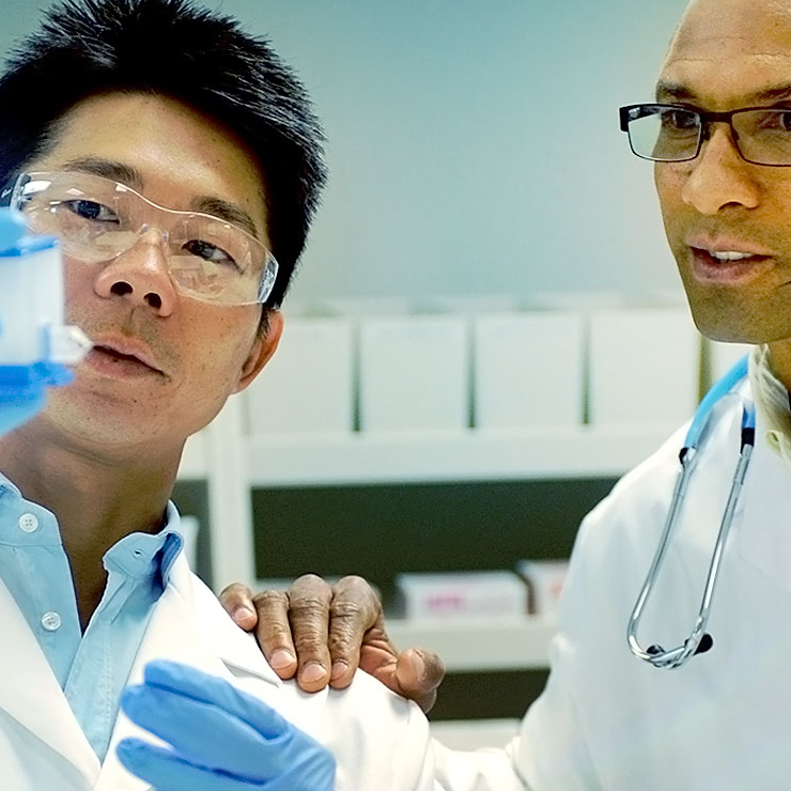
**Question:** The black-framed eyeglasses near (757, 130) or the white cardboard box near (461, 596), which one's closer?
A: the black-framed eyeglasses
B: the white cardboard box
**Answer:** A

